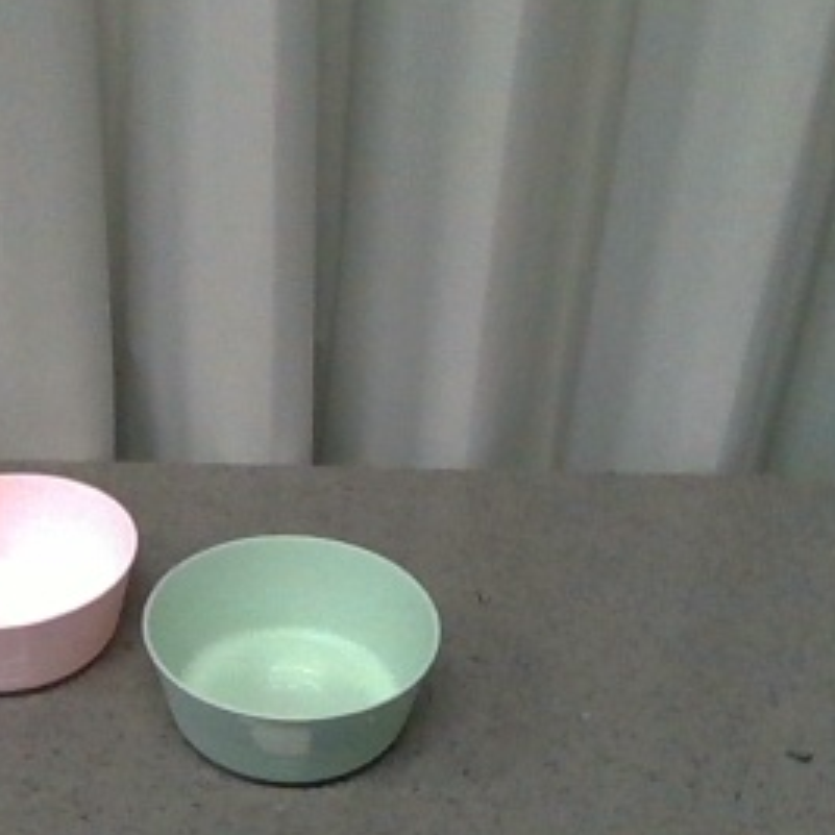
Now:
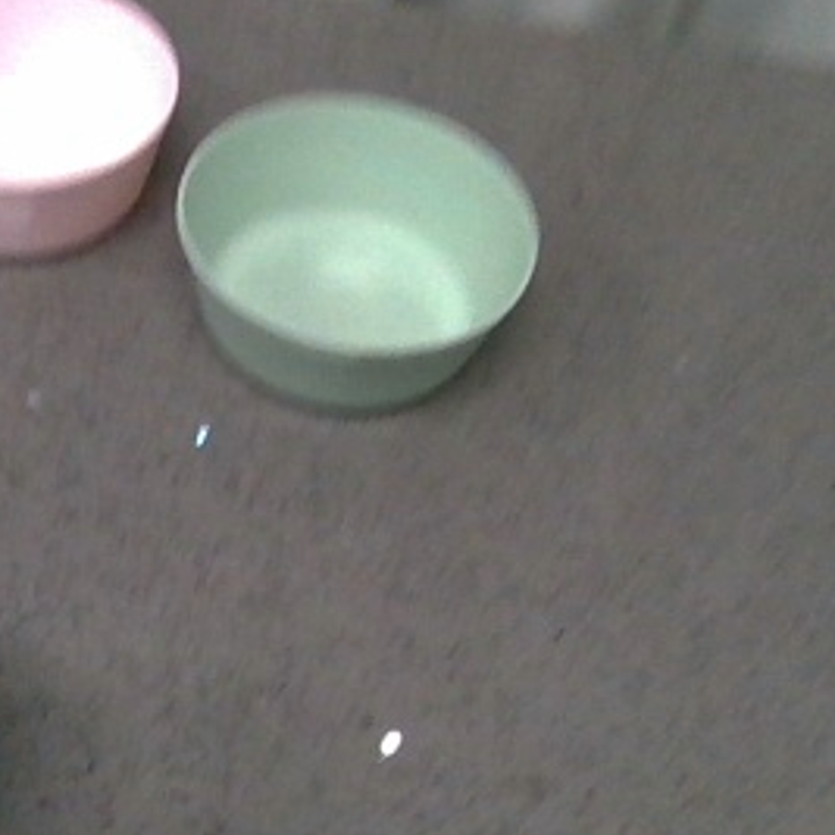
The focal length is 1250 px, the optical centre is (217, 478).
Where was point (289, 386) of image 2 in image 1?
[252, 765]
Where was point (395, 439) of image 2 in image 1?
[349, 802]
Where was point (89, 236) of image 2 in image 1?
[74, 666]
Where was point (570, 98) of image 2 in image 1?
[465, 522]
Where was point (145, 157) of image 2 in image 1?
[115, 597]
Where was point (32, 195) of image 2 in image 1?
[26, 636]
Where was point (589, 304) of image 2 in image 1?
[502, 677]
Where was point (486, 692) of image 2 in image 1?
out of view
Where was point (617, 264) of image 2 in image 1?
[521, 643]
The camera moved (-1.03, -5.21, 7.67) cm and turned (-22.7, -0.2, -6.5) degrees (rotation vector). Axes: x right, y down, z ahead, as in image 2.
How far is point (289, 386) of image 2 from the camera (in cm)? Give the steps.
In image 1: (252, 765)
Lens distortion: small
Without the rotation = (252, 765) rotated by (22.7, 0.2, 6.5) degrees = (252, 266)
Parallax in y = 266 - 386 = -120 px
Pixels from centre = 266 - 478 = -212 px
Depth = (focal length * move down - pixels from centre * move ahead) / parallax = (1250 * (-5.21) - (-212) * 7.67) / (-120) = (-6512.5 - (-1626.04)) / (-120) = -4886.46 / (-120) = 40.7 cm
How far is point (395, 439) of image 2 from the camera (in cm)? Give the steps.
In image 1: (349, 802)
Lens distortion: small
Without the rotation = (349, 802) rotated by (22.7, 0.2, 6.5) degrees = (342, 312)
Parallax in y = 312 - 439 = -127 px
Pixels from centre = 312 - 478 = -166 px
Depth = (focal length * move down - pixels from centre * move ahead) / parallax = (1250 * (-5.21) - (-166) * 7.67) / (-127) = (-6512.5 - (-1273.22)) / (-127) = -5239.28 / (-127) = 41.3 cm
